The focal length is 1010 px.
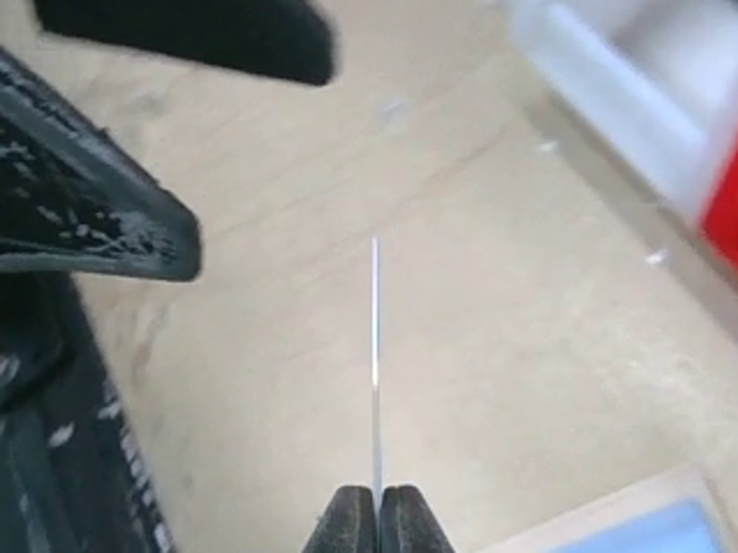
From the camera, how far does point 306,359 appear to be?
427 mm

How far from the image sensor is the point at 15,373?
498mm

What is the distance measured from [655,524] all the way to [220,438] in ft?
0.633

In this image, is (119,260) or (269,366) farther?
(269,366)

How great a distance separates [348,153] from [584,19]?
0.396ft

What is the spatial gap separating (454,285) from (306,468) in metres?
0.095

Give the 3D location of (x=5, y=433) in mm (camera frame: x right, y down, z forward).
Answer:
(-178, 78, 490)

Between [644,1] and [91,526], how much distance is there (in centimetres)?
32.2

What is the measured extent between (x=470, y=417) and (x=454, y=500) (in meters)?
0.033

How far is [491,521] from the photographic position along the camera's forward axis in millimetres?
356

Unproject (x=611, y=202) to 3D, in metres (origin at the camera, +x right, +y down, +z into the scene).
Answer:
(0.093, -0.027, 0.389)

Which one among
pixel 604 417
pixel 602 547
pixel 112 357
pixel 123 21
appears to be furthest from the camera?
pixel 112 357

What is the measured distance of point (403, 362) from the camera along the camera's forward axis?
40.4cm

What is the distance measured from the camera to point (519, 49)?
0.443m

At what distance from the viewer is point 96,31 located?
0.237 metres

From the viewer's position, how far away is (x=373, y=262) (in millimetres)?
432

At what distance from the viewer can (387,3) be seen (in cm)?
49.4

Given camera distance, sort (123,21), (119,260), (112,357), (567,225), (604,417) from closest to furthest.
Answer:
(119,260), (123,21), (604,417), (567,225), (112,357)

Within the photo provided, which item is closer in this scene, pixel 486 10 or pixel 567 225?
pixel 567 225

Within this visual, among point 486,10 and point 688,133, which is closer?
point 688,133

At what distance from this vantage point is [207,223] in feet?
1.613

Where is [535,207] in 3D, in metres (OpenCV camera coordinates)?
(0.066, -0.027, 0.405)

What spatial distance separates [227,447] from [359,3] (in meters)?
0.225
